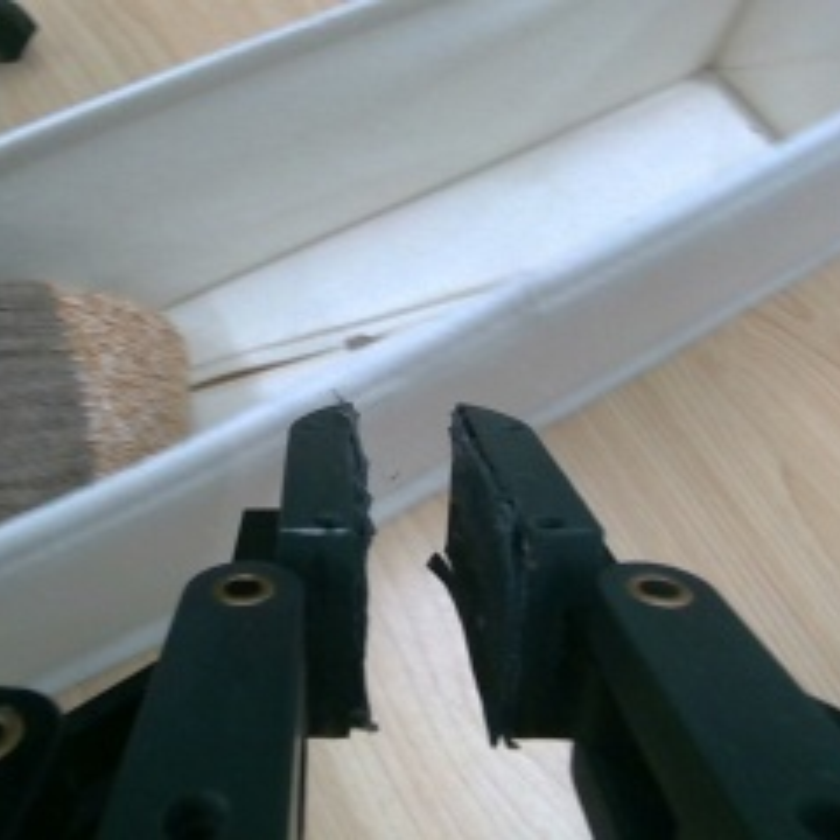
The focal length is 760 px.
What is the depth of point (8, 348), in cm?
19.9
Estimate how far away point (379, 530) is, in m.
0.254
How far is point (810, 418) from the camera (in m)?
0.270
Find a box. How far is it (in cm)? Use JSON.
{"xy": [439, 201], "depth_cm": 29.8}
